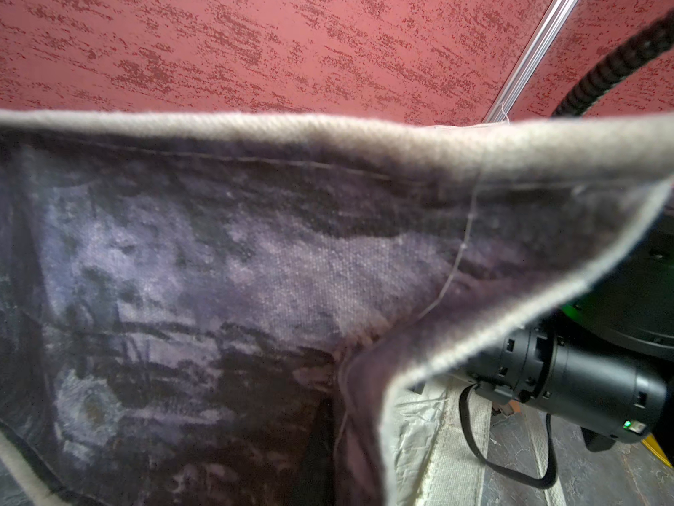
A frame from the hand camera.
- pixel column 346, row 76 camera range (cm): 54.7
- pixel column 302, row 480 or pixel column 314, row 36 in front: pixel column 302, row 480
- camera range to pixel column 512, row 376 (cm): 17.1
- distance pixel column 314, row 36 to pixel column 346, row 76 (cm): 9.0
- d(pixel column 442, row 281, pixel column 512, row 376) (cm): 15.0
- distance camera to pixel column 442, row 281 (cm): 6.3
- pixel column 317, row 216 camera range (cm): 6.6
